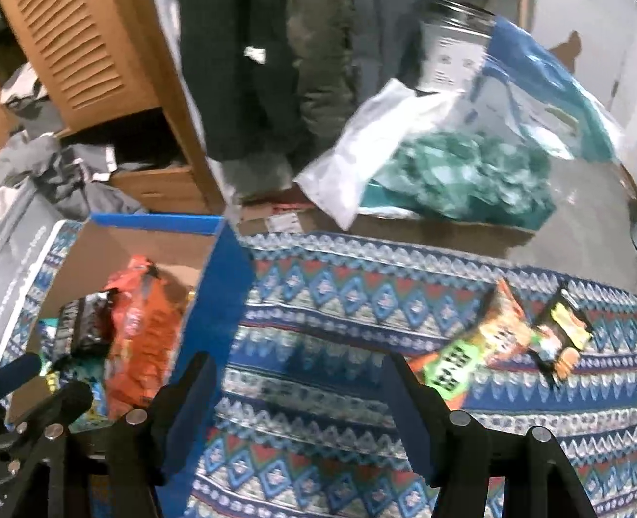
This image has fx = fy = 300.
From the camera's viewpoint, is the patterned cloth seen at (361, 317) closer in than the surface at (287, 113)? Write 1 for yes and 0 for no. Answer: 1
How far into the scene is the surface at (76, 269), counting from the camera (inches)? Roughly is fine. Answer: roughly 12 in
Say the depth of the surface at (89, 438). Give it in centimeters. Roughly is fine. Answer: roughly 6 cm
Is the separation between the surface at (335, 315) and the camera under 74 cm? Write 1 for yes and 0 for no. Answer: 1
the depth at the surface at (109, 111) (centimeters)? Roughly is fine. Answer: roughly 57 cm
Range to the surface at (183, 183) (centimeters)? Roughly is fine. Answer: roughly 79 cm
